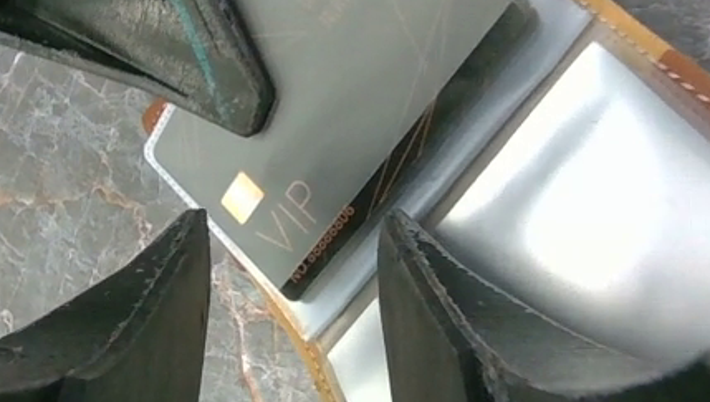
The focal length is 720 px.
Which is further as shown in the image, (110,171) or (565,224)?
(110,171)

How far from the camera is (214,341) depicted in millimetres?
187

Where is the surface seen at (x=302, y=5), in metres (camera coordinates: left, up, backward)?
(0.011, 0.042, -0.149)

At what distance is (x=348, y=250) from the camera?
16.5cm

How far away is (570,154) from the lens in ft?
0.434

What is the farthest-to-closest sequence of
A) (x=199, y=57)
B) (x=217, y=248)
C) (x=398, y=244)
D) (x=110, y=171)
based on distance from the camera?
(x=110, y=171) > (x=217, y=248) > (x=199, y=57) > (x=398, y=244)

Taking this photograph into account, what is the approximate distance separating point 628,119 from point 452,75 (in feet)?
0.108

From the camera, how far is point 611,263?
128 mm

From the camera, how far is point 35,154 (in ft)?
0.742

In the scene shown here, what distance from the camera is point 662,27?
15.2cm

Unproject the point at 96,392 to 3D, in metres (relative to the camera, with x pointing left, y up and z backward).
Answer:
(0.023, -0.017, -0.063)

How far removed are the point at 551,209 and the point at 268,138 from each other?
0.065 metres

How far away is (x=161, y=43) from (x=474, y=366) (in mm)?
115

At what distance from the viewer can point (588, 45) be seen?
131 millimetres

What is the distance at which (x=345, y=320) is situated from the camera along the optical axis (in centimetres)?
16.7

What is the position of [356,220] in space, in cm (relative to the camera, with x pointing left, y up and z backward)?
(0.0, -0.4, -16.1)

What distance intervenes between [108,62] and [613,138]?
11.1cm

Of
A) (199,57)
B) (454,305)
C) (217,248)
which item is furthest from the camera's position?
(217,248)

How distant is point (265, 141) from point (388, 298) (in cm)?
5.6

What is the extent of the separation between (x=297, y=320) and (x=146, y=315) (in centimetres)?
8.9

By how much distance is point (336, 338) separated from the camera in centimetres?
16.7

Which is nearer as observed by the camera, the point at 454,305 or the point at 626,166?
the point at 454,305

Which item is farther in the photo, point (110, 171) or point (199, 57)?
point (110, 171)
